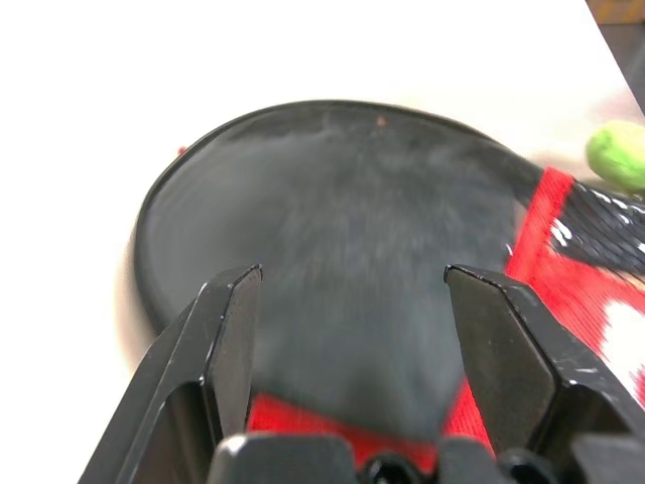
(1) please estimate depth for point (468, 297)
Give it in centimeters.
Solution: Close to 9 cm.
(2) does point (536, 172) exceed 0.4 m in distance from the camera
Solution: no
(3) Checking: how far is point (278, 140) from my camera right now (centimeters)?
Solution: 23 cm or so.
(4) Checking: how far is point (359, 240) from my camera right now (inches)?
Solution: 7 in, roughly.
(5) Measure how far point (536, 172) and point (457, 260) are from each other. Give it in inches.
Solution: Estimated: 3 in.
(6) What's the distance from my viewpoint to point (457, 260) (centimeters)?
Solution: It's about 18 cm away.
